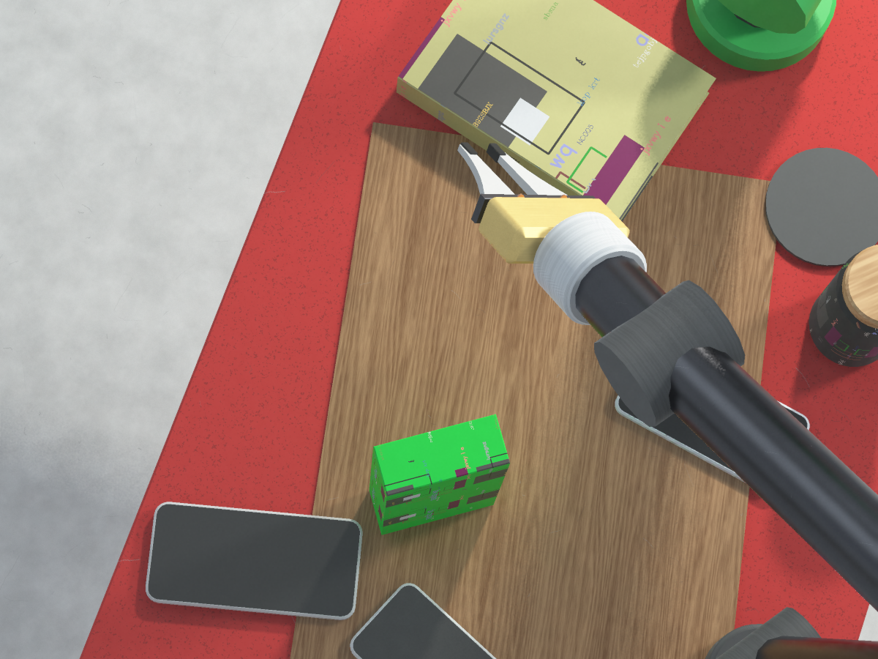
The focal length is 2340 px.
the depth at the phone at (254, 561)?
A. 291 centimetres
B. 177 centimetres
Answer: B
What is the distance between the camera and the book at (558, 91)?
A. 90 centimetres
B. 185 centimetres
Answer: B
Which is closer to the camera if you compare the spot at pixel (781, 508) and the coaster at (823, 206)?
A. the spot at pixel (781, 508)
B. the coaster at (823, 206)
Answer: A
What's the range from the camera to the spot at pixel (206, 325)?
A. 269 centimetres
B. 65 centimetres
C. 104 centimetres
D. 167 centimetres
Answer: A
